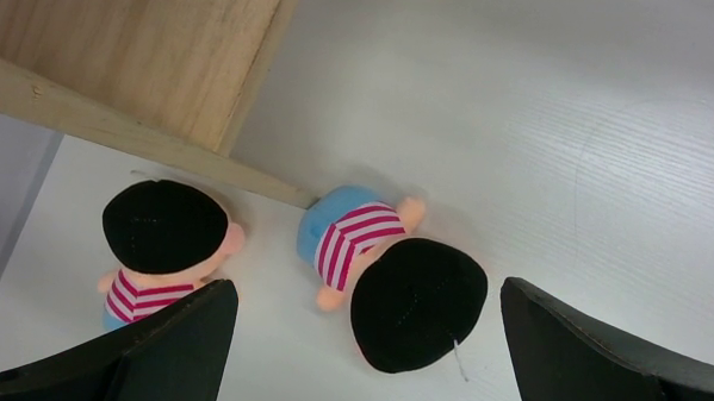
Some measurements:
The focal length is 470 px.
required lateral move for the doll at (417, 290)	right
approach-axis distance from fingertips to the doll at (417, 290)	10.9 cm
